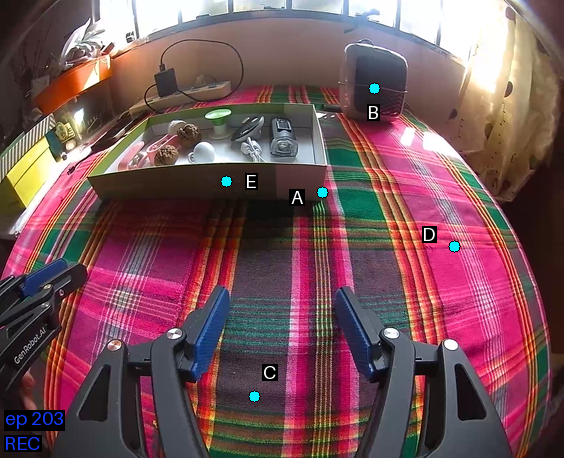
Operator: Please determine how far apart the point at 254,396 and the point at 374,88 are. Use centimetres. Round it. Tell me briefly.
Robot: Straight line: 38cm.
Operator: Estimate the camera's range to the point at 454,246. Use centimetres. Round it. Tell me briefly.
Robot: Approximately 14cm.
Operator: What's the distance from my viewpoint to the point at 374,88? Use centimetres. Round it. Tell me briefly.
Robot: Roughly 25cm.
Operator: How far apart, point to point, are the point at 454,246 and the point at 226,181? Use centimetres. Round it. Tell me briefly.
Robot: My estimate is 20cm.
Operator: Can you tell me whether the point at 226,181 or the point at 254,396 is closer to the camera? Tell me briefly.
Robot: That's the point at 254,396.
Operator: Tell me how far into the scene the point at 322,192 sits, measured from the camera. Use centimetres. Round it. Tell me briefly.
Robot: It's 17cm away.
